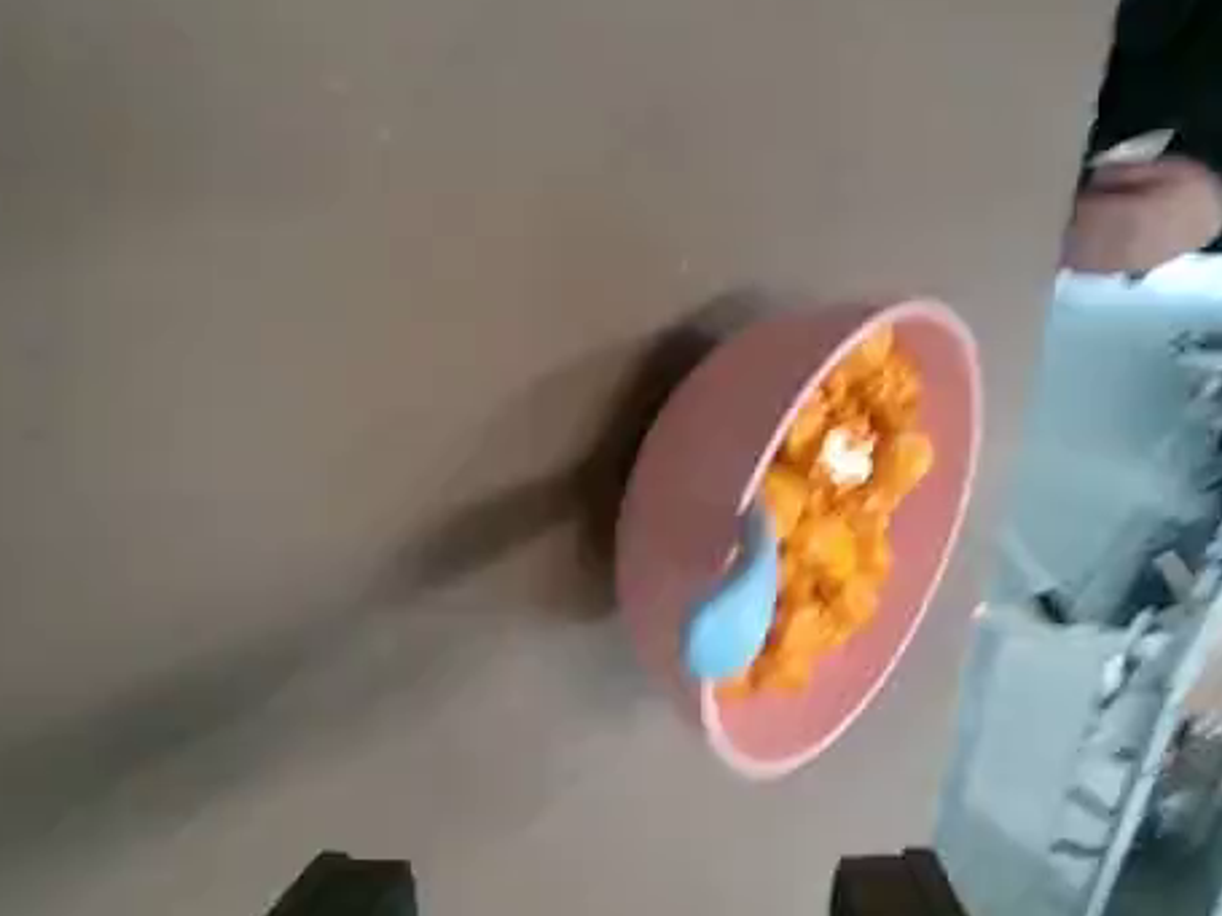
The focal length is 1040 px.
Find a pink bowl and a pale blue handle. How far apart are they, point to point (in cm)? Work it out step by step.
Pink bowl: pixel (710, 444), depth ≈ 24.1 cm
Pale blue handle: pixel (729, 624), depth ≈ 18.3 cm
Gap across the image ≈ 3.7 cm
Depth gap = 24.1 − 18.3 = 5.8 cm
Total distance = √(gap across the image² + depth gap²) = √(3.7² + 5.8²) = 6.9 cm
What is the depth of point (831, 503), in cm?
29.8
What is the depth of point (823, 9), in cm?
28.2
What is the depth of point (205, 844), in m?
0.211
